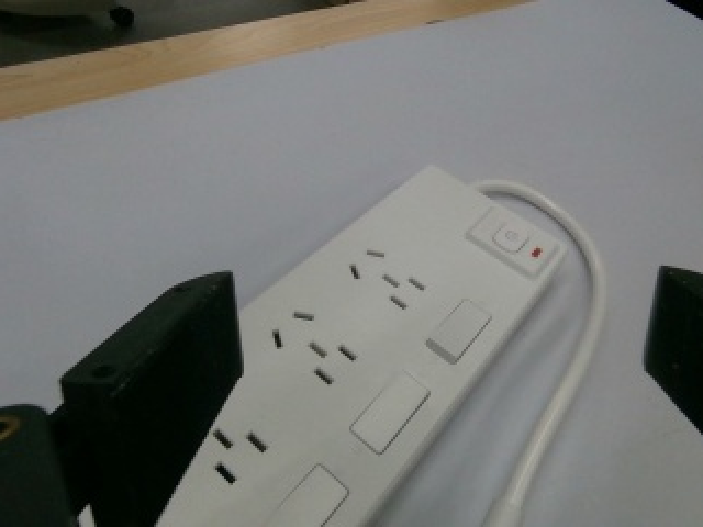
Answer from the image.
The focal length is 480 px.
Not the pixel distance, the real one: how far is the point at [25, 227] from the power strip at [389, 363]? 191 millimetres
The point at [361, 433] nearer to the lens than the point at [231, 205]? Yes
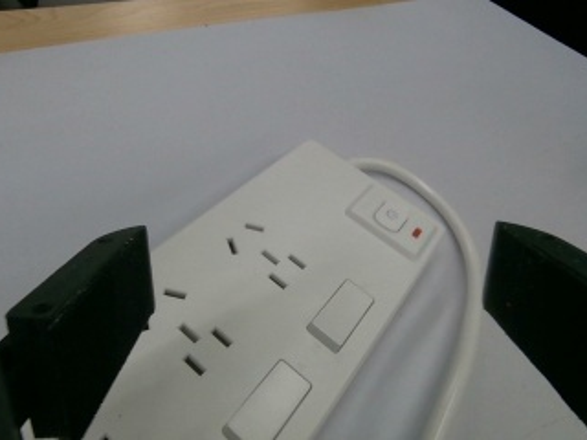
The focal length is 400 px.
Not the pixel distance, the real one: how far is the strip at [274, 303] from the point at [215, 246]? 33 millimetres
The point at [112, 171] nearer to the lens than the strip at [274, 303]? No
